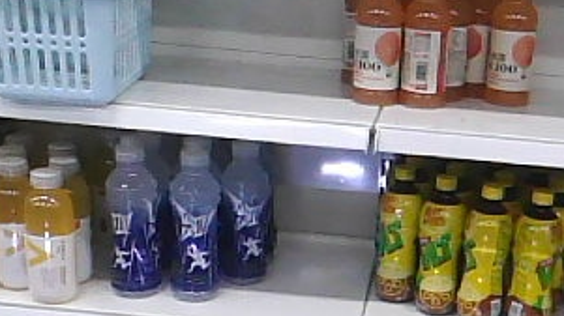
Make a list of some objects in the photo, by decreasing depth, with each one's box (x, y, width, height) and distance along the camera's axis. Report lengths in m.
blue bottle: [219, 140, 53, 144]; 1.368 m
blue bottle: [171, 136, 50, 165]; 1.290 m
blue bottle: [107, 135, 56, 162]; 1.287 m

